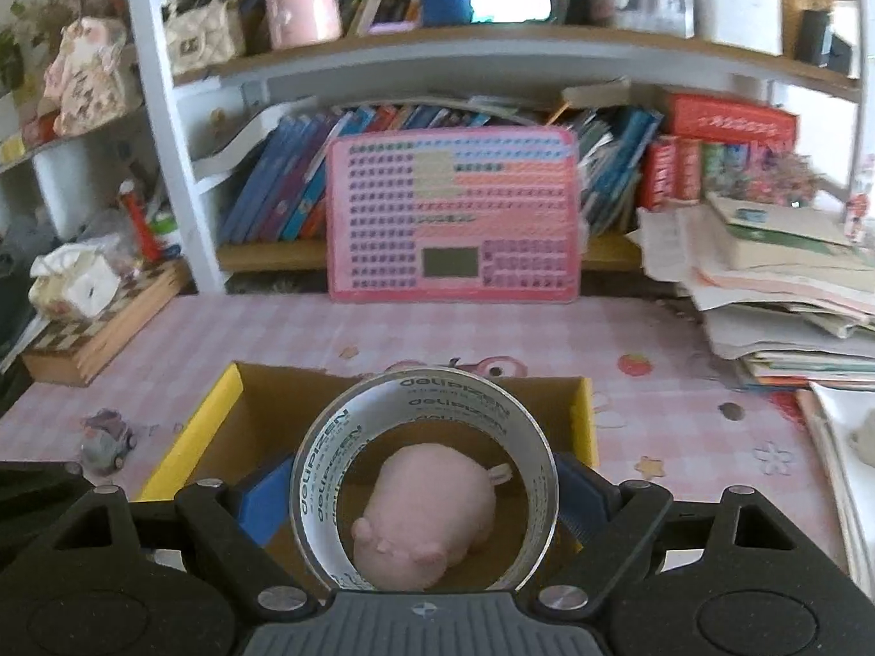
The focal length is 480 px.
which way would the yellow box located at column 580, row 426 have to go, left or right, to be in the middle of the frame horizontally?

left

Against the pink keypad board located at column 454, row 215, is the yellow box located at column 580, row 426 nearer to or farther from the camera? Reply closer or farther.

closer

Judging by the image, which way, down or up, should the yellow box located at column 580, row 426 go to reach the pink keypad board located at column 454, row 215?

up

